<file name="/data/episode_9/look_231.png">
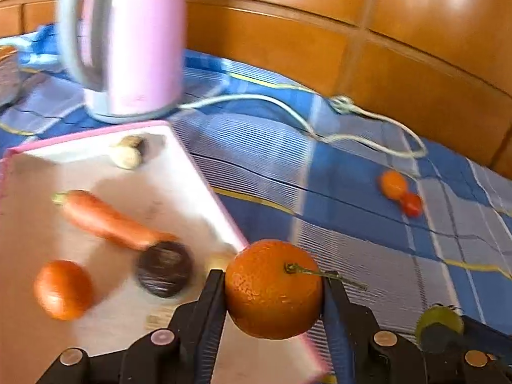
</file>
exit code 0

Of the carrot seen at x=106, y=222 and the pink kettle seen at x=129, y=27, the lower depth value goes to the carrot.
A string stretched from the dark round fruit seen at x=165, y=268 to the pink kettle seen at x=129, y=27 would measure 0.271 m.
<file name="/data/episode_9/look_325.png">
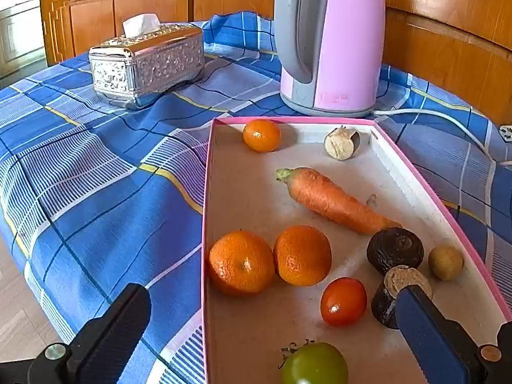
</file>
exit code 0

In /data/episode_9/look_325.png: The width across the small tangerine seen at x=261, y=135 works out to 0.040 m.
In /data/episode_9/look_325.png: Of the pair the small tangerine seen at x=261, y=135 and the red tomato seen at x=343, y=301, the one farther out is the small tangerine.
